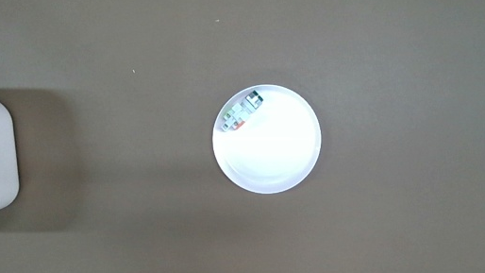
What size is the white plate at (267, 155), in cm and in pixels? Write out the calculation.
True size ≈ 18.5 cm
Edges: (212, 139), (321, 139)
Size in pixels = 321 - 212 = 109 px
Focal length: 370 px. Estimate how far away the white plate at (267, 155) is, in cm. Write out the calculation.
Distance = focal length × true size / size in pixels = 370 × 18.5 / 109 = 62.8 cm
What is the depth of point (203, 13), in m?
0.610
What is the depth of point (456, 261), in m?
0.662
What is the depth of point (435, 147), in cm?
63.4
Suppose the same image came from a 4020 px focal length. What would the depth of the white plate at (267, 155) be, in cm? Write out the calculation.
Distance = focal length × true size / size in pixels = 4020 × 18.5 / 109 = 682.3 cm
